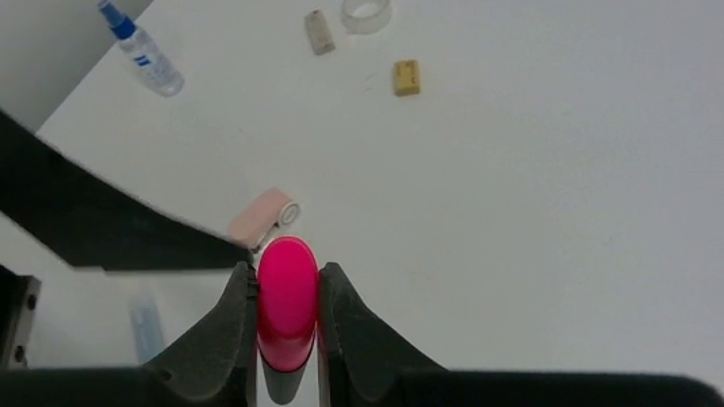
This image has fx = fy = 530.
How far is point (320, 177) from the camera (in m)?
0.49
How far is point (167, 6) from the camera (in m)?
0.68
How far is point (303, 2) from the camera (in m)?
0.60
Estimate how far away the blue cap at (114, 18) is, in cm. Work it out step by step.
Real span ~ 4.0 cm
Edges: (99, 3), (130, 35)
Span in the image = sqrt((130 - 99)**2 + (35 - 3)**2) = 45 px
Distance = focal length * real span / span in the image = 530 * 4.0 / 45 = 47.1 cm
